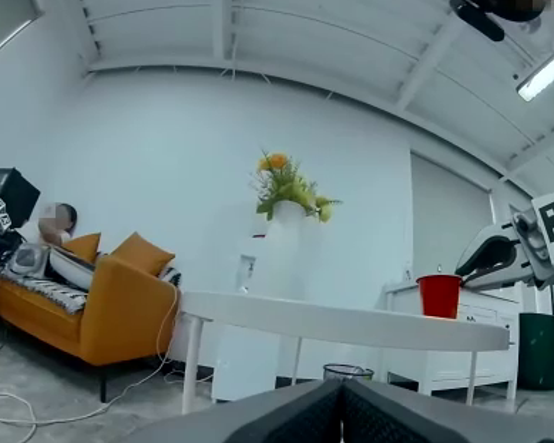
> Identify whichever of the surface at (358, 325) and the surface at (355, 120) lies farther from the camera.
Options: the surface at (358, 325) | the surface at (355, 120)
the surface at (355, 120)
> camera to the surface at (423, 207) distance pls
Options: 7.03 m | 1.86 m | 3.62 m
1.86 m
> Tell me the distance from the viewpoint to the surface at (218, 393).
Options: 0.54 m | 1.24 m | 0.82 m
0.82 m
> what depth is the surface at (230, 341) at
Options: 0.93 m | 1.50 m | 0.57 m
0.93 m
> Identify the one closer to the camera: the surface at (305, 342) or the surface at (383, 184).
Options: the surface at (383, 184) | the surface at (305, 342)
the surface at (305, 342)
